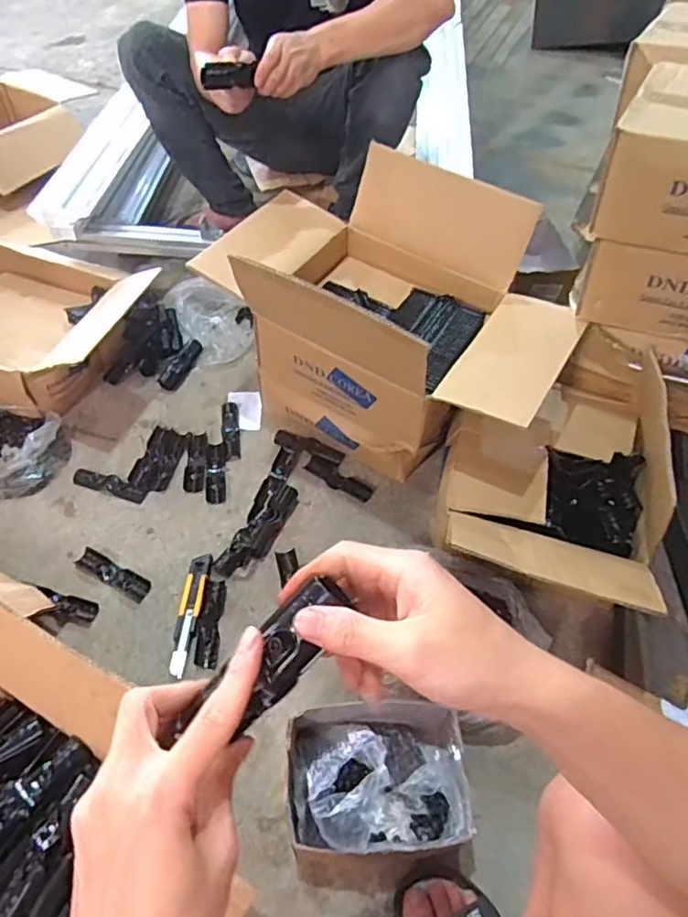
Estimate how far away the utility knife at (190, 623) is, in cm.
90.9
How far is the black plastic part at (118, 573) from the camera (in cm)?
94.5
